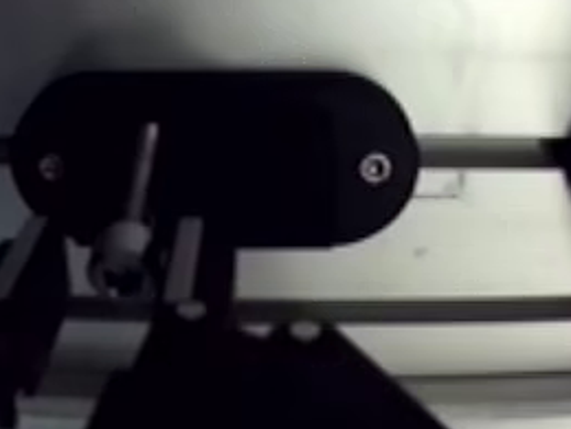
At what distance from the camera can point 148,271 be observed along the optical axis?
0.17 metres

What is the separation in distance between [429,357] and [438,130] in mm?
74

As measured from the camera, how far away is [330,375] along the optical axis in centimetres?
12.2

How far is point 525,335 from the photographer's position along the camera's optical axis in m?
0.25

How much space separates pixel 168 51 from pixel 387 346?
0.11 meters

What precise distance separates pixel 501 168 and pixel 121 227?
4.12 inches

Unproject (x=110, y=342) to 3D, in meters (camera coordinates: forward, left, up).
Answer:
(0.246, 0.052, -0.038)

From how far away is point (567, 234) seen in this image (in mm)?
229

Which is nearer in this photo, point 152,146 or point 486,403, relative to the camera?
point 152,146

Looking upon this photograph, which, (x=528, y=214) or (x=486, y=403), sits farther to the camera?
(x=486, y=403)

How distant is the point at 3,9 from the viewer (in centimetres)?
20.0

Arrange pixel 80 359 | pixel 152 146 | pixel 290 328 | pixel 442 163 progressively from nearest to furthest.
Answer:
pixel 290 328 < pixel 152 146 < pixel 442 163 < pixel 80 359

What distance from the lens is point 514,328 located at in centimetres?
24.5

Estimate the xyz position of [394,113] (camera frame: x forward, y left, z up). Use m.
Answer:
(0.205, -0.027, 0.025)

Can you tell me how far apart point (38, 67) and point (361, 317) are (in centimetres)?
11.7

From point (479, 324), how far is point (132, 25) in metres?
0.13

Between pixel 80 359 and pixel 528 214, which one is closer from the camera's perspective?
pixel 528 214

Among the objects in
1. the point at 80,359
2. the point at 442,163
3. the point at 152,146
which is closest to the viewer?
the point at 152,146

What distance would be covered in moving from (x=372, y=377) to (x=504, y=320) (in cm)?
13.4

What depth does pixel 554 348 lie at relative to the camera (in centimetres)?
24.9

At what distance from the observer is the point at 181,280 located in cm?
15.2

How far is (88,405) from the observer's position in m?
0.25

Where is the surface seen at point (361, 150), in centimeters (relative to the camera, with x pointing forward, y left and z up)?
(20.5, -1.8, 1.5)
